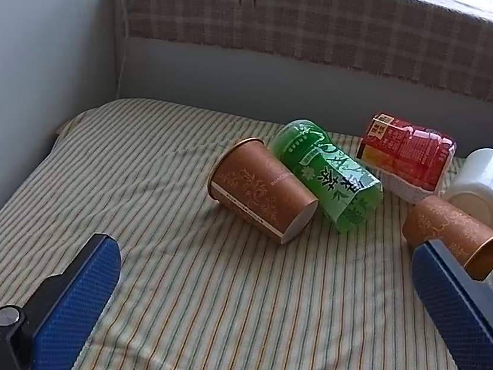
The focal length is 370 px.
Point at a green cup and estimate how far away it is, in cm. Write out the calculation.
Location: (324, 173)
Edges: (290, 123), (367, 217)
Size in pixels = √((367 - 290)² + (217 - 123)²) = 122 px
True size ≈ 12.2 cm
Distance from the camera = focal length · true size / size in pixels = 370 · 12.2 / 122 = 37.0 cm
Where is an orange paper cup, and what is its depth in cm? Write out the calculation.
Location: (262, 190)
Edges: (239, 216), (287, 168)
Size in pixels = √((287 - 239)² + (216 - 168)²) = 68 px
True size ≈ 5.9 cm
Distance from the camera = focal length · true size / size in pixels = 370 · 5.9 / 68 = 32.1 cm
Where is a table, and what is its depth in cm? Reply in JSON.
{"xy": [238, 334], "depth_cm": 24.1}
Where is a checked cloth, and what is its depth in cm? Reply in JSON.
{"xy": [369, 35], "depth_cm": 52.1}
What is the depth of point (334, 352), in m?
0.232
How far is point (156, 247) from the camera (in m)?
0.297
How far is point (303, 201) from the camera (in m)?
0.300
